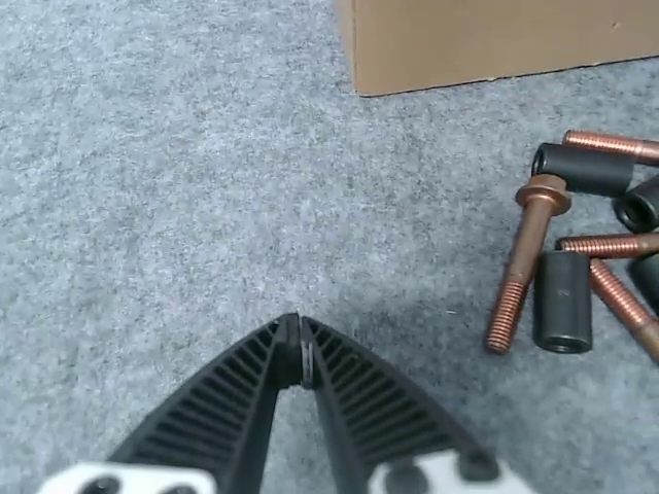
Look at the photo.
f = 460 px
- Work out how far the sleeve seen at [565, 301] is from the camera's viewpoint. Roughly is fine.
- 16 cm
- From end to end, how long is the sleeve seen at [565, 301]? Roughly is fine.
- 4 cm
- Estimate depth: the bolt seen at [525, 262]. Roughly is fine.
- 18 cm
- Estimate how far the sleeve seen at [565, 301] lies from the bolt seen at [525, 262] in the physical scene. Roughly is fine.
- 2 cm
